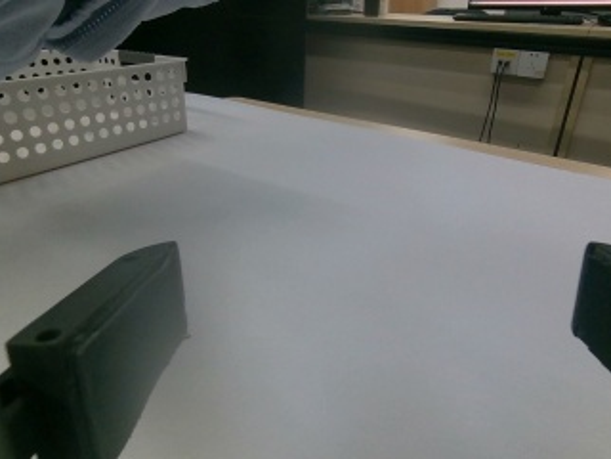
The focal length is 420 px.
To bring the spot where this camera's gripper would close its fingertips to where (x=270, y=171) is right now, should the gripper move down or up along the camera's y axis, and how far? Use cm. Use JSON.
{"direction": "up", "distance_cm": 6.3}

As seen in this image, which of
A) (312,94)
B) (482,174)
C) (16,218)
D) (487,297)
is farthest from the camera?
(312,94)

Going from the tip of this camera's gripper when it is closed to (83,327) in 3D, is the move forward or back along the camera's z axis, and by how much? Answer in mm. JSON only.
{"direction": "back", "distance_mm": 48}

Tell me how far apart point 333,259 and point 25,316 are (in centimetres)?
17.5

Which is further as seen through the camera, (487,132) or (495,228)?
(487,132)

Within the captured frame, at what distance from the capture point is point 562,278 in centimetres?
24.6

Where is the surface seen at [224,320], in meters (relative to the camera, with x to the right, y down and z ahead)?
(-0.043, 0.049, 0.228)

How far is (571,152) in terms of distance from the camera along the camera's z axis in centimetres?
128.0

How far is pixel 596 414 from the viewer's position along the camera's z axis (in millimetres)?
166

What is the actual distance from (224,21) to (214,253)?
3.420ft

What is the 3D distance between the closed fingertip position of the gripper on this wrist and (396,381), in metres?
0.102

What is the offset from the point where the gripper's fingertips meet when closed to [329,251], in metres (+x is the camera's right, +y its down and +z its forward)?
(-0.002, 0.008, 0.170)

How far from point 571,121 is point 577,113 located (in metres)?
0.027

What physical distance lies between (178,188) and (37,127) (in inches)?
5.61

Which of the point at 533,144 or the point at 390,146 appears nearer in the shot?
the point at 390,146

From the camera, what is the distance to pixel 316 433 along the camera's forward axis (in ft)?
0.553

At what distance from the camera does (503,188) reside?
358mm

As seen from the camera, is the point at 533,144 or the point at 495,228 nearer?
the point at 495,228

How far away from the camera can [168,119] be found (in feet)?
1.617

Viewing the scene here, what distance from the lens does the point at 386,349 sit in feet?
0.672

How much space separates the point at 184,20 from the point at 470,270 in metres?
1.043

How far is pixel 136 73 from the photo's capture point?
1.457 feet

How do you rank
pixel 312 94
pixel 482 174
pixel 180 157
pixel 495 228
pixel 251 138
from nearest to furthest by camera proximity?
pixel 495 228
pixel 482 174
pixel 180 157
pixel 251 138
pixel 312 94

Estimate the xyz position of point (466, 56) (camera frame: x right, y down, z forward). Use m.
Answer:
(0.544, -0.582, 1.349)

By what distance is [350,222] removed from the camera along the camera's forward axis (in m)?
0.315

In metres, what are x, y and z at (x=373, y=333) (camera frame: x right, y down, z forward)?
(0.036, 0.054, 0.215)

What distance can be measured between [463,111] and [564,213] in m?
1.239
